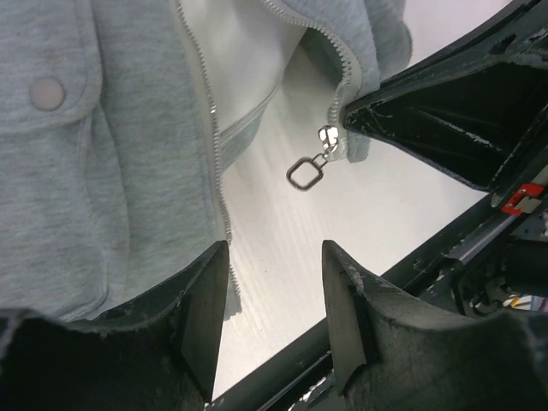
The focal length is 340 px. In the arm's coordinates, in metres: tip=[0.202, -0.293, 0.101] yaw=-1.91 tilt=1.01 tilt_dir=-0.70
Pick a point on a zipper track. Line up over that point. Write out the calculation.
Zipper track: pixel (217, 166)
Spot straight below the gripper: (210, 238)
Gap right in the image ≈ -0.003 m
Gap up in the image ≈ 0.045 m
Image right, in the arm's axes = (cos(yaw), sin(yaw)) = (cos(-1.91), sin(-1.91)) = (-0.333, -0.943)
Image up, in the arm's axes = (-sin(yaw), cos(yaw)) = (0.943, -0.333)
Move = gap right × image right + gap up × image up = -0.003 × (-0.333, -0.943) + 0.045 × (0.943, -0.333) = (0.043, -0.012) m
Goal = tip + move = (0.202, -0.293) + (0.043, -0.012) = (0.245, -0.305) m
Length of the move = √(0.043² + (-0.012)²) = 0.045 m
Lined up before moving (within 0.02 m)? 0.045 ≥ 0.02, so no
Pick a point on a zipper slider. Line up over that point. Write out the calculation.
Zipper slider: pixel (328, 134)
Spot straight below the gripper: (210, 238)
Gap right in the image ≈ 0.040 m
Gap up in the image ≈ 0.059 m
Image right, in the arm's axes = (cos(yaw), sin(yaw)) = (cos(-1.91), sin(-1.91)) = (-0.333, -0.943)
Image up, in the arm's axes = (-sin(yaw), cos(yaw)) = (0.943, -0.333)
Move = gap right × image right + gap up × image up = 0.040 × (-0.333, -0.943) + 0.059 × (0.943, -0.333) = (0.042, -0.057) m
Goal = tip + move = (0.202, -0.293) + (0.042, -0.057) = (0.244, -0.350) m
Length of the move = √(0.042² + (-0.057)²) = 0.071 m
Lined up before moving (within 0.02 m)? 0.071 ≥ 0.02, so no
